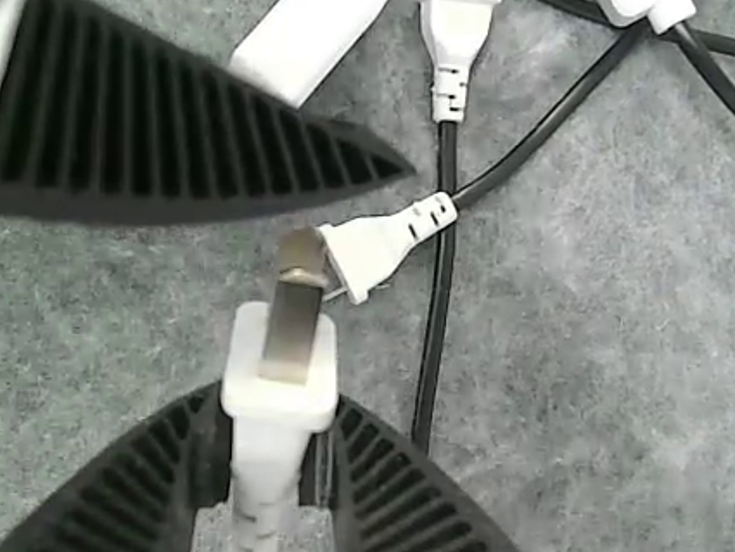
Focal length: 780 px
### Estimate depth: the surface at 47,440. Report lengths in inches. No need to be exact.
Approximately 8 inches.

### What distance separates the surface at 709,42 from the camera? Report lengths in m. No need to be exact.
Approximately 0.25 meters.

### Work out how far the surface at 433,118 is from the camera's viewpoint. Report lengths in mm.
Depth: 233 millimeters.

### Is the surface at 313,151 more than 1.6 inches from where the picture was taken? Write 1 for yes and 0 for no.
1

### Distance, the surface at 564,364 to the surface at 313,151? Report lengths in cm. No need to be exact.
Estimated: 17 centimeters.

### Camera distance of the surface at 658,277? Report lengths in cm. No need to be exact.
The camera is 25 centimeters from the surface at 658,277.

